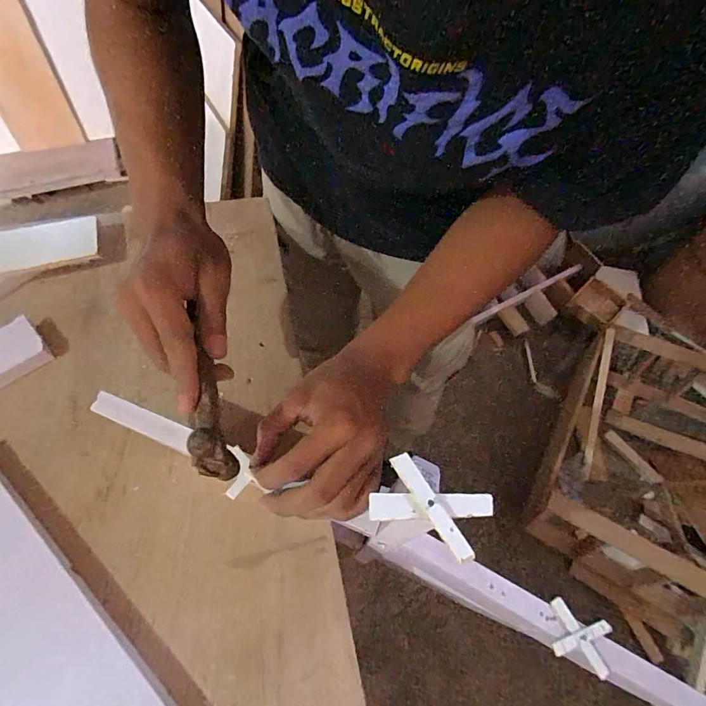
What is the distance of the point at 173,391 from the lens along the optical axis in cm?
42.3

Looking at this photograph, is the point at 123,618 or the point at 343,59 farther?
the point at 123,618

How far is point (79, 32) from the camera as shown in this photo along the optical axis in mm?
1402

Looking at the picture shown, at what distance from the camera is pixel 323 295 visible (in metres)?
0.60

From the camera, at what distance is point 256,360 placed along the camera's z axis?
1.476ft

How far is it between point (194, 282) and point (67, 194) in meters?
1.70

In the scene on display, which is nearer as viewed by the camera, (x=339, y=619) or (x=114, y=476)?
(x=339, y=619)

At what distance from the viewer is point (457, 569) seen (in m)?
0.31

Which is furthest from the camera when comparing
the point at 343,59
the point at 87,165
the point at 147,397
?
the point at 87,165

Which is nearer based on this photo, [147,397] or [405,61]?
[405,61]

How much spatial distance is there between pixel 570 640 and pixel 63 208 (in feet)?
6.30

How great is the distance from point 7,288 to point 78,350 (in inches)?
4.95

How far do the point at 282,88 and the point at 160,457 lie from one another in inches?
15.68

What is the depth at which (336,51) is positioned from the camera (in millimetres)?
265

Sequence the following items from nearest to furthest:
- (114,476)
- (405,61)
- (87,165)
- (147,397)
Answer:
(405,61)
(114,476)
(147,397)
(87,165)

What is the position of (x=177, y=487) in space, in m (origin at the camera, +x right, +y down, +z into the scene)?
(-0.164, 0.126, 0.383)

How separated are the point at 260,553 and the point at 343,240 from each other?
0.40 m

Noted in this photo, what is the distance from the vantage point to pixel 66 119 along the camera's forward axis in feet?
5.32

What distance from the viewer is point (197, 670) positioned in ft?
1.02

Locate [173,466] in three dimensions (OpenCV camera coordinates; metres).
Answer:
(-0.172, 0.109, 0.392)

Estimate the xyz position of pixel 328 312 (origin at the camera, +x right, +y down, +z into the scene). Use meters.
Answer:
(-0.036, -0.060, 0.597)

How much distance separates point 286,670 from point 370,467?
170 mm

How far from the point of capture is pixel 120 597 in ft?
1.10
